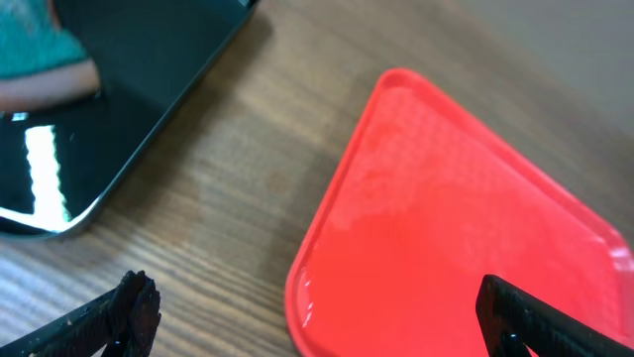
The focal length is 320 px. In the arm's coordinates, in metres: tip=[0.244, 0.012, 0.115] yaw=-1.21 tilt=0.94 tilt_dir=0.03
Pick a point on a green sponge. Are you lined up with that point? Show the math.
Green sponge: pixel (41, 48)
Spot straight below the gripper: (230, 307)
Gap right in the image ≈ -0.128 m
Gap up in the image ≈ 0.132 m
Image right, in the arm's axes = (cos(yaw), sin(yaw)) = (cos(-1.21), sin(-1.21)) = (0.353, -0.936)
Image up, in the arm's axes = (-sin(yaw), cos(yaw)) = (0.936, 0.353)
Move = gap right * image right + gap up * image up = -0.128 * (0.353, -0.936) + 0.132 * (0.936, 0.353) = (0.078, 0.166) m
New position = tip + move = (0.244, 0.012) + (0.078, 0.166) = (0.322, 0.178) m
Length of the move = sqrt(0.078^2 + 0.166^2) = 0.183 m
Lined up (within 0.02 m)? 0.183 >= 0.02, so no
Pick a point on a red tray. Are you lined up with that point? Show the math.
Red tray: pixel (443, 212)
Spot straight below the gripper: (230, 307)
Gap right in the image ≈ 0.192 m
Gap up in the image ≈ 0.089 m
Image right, in the arm's axes = (cos(yaw), sin(yaw)) = (cos(-1.21), sin(-1.21)) = (0.353, -0.936)
Image up, in the arm's axes = (-sin(yaw), cos(yaw)) = (0.936, 0.353)
Move = gap right * image right + gap up * image up = 0.192 * (0.353, -0.936) + 0.089 * (0.936, 0.353) = (0.151, -0.148) m
New position = tip + move = (0.244, 0.012) + (0.151, -0.148) = (0.395, -0.136) m
Length of the move = sqrt(0.151^2 + (-0.148)^2) = 0.211 m
Lined up (within 0.02 m)? 0.211 >= 0.02, so no
